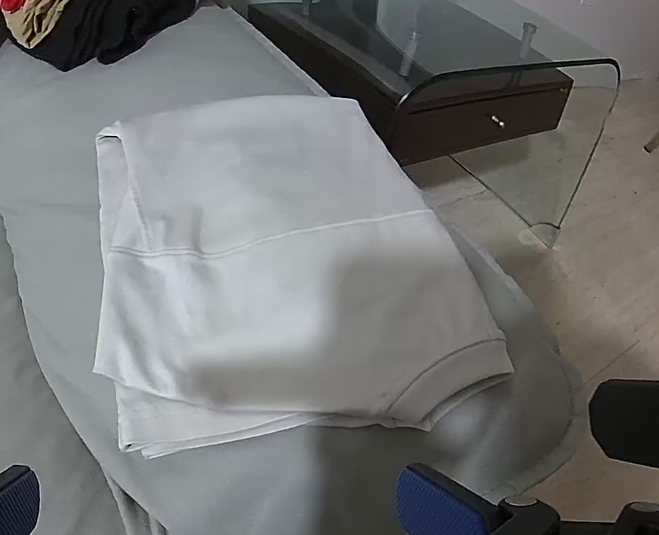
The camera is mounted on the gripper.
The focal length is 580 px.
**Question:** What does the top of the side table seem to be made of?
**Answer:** Clear glass

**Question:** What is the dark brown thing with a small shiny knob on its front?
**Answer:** A drawer

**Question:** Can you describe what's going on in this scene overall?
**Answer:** A folded white garment lies on a grey fabric-covered surface, with a pile of darker and tan cloth in the upper left corner. Beside it, a see-through table with a dark drawer unit stands on a pale floor. Parts of a black and blue gripper show along the bottom and right edges.

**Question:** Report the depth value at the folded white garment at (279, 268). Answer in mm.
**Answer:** 321 millimetres

